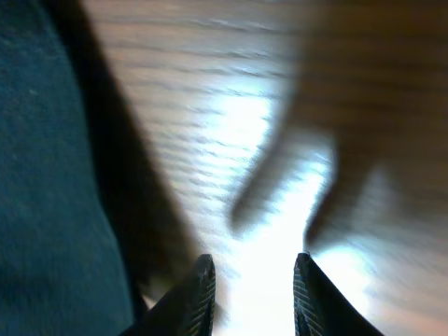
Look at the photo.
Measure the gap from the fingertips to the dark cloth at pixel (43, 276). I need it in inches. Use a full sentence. From the fingertips, the distance to the dark cloth at pixel (43, 276) comes to 4.3 inches.
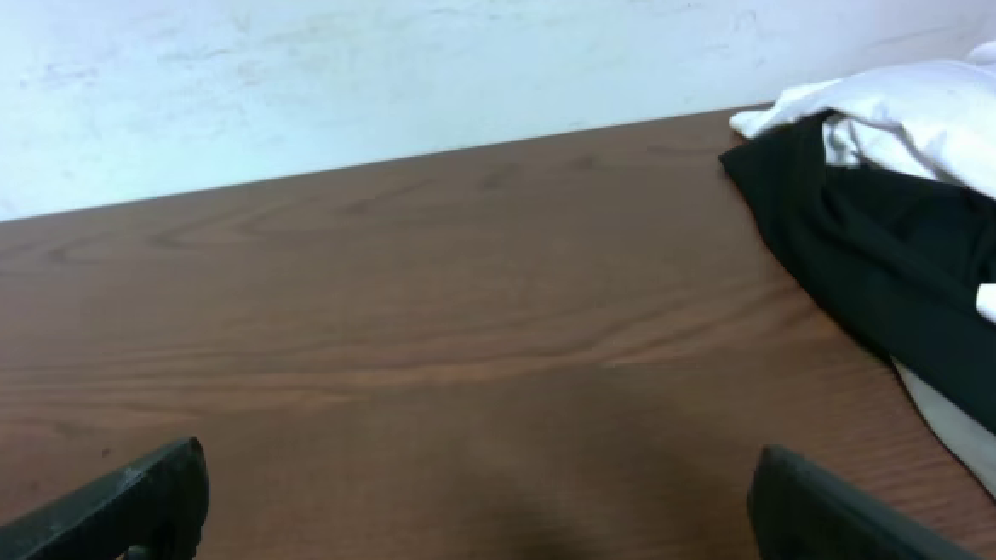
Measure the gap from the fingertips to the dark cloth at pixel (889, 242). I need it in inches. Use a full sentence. From the fingertips, the distance to the dark cloth at pixel (889, 242) comes to 12.3 inches.
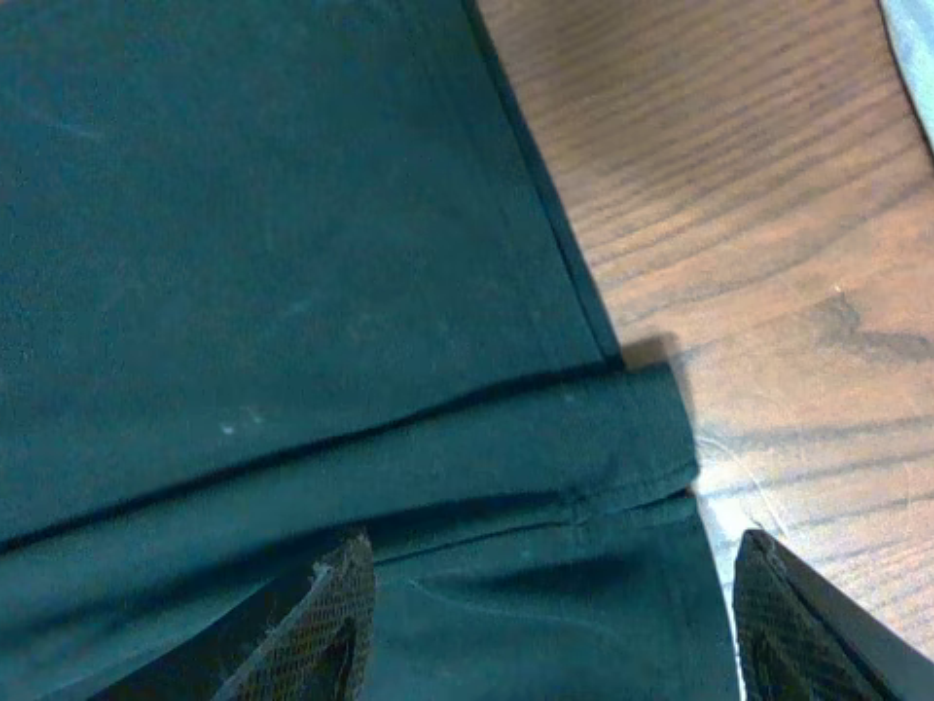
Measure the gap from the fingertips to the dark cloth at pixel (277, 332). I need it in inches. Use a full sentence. From the fingertips, the distance to the dark cloth at pixel (277, 332) comes to 6.8 inches.
